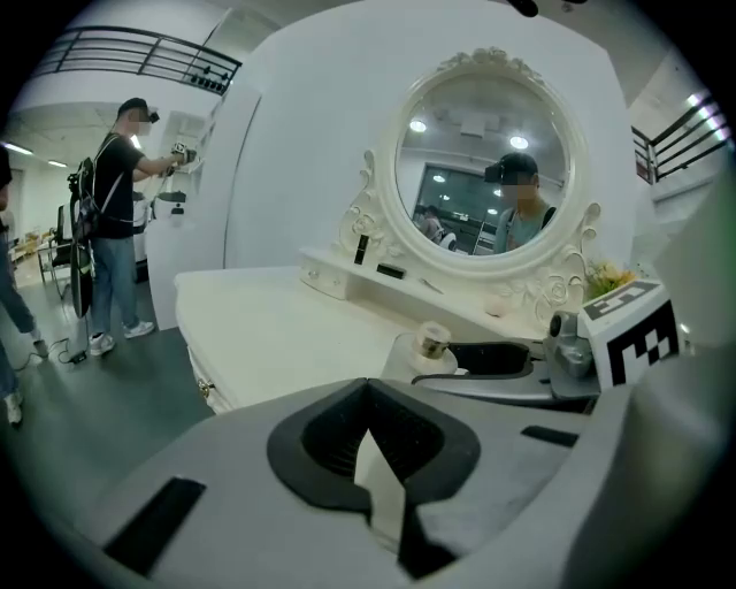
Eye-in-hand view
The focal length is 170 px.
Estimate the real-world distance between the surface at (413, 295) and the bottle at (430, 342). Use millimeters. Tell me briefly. I get 196 mm.
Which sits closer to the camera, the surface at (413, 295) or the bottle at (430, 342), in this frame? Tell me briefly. Closer: the bottle at (430, 342)
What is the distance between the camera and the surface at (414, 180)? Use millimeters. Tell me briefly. Approximately 428 mm.
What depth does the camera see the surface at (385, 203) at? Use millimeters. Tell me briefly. Estimated at 424 mm.
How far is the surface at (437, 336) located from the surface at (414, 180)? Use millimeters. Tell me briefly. Approximately 464 mm.
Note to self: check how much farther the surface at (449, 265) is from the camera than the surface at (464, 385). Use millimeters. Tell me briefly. 277 mm behind.
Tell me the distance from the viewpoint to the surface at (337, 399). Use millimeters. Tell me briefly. About 78 mm.
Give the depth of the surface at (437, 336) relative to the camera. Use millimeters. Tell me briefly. About 141 mm from the camera.
